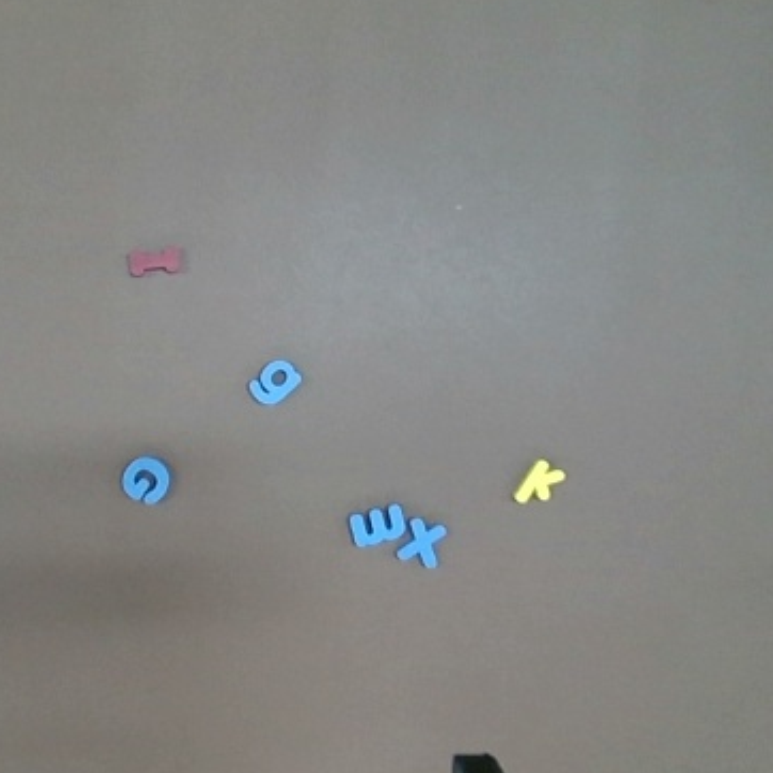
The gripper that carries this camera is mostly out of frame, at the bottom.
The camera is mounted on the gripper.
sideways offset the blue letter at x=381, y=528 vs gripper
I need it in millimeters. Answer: 96 mm right.
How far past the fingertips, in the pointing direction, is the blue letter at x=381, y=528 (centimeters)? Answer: 41.7 cm.
